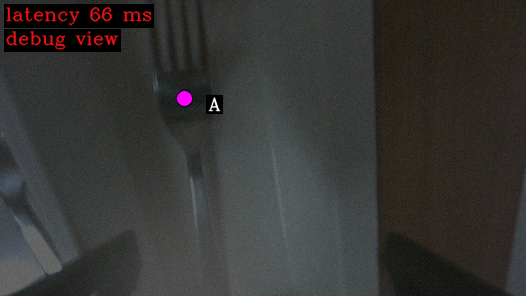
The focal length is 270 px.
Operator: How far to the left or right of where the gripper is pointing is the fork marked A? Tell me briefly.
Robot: Should be 0.035 metres left.
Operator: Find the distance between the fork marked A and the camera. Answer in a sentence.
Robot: It's roughly 0.124 metres from the lens.
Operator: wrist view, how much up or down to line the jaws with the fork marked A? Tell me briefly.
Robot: Just 0.040 metres up.
